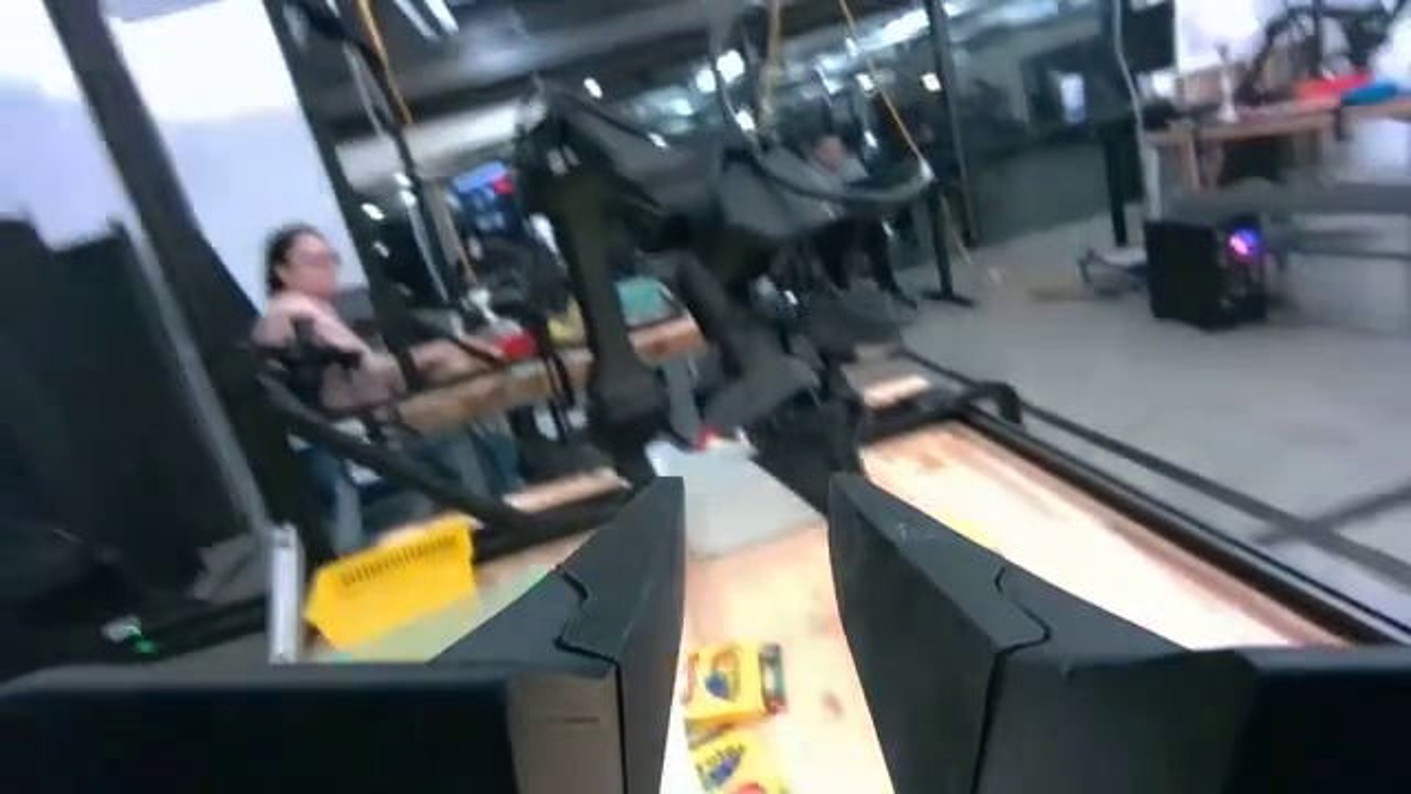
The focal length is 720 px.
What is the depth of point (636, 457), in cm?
80.2
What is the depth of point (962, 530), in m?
0.608
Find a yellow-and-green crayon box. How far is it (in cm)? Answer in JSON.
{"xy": [717, 757], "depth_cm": 42.2}
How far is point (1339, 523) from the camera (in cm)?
173.8
